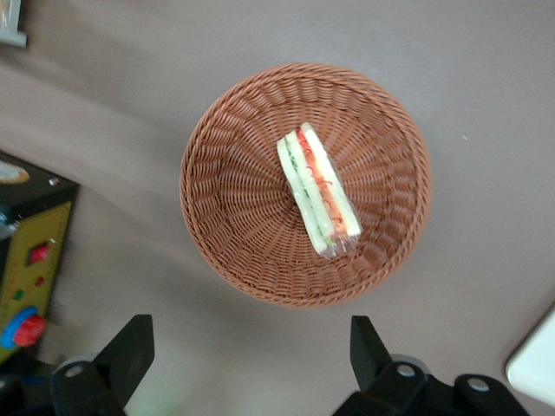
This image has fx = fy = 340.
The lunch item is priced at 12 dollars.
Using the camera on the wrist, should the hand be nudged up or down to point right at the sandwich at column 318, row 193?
up
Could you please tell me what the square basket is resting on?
The basket is round; it rests on a grey surface.
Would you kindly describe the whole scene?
A round, reddish-brown wicker basket sits on a plain grey surface with a wrapped sandwich inside it. On the left is part of a black and yellow device with red and green buttons and a red knob with a blue ring. Two black gripper fingers reach in from the bottom edge, and part of a white object shows at the lower right.
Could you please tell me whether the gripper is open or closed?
The gripper is open.
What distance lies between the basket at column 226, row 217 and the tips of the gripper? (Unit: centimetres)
about 30.2 cm
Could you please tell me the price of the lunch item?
12 dollars
